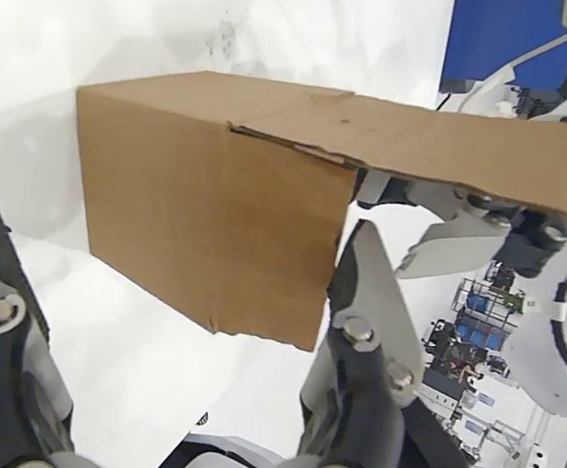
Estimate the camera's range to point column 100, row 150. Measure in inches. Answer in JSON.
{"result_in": 6.1}

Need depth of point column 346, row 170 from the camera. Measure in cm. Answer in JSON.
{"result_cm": 12.6}

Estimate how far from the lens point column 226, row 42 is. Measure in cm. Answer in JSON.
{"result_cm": 22.2}

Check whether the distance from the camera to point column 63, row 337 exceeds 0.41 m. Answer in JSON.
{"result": false}

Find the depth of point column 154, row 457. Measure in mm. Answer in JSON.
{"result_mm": 303}

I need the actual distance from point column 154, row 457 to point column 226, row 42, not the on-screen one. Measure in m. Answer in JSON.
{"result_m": 0.294}

